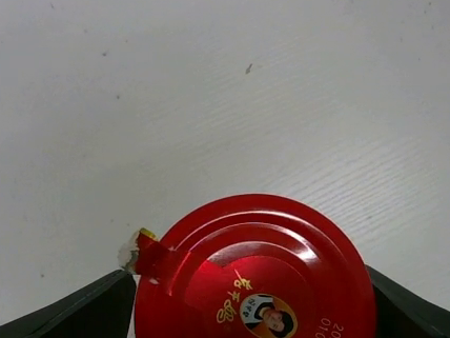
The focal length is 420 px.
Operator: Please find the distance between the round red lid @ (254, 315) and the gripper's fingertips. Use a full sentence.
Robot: The gap from the gripper tips to the round red lid @ (254, 315) is around 4.0 cm.
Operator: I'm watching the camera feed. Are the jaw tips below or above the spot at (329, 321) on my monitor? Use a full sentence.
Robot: The jaw tips appear above the spot at (329, 321) in the 2D image.
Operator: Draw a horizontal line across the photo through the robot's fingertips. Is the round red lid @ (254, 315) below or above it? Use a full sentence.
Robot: In the photo, the round red lid @ (254, 315) is below the robot's fingertips.
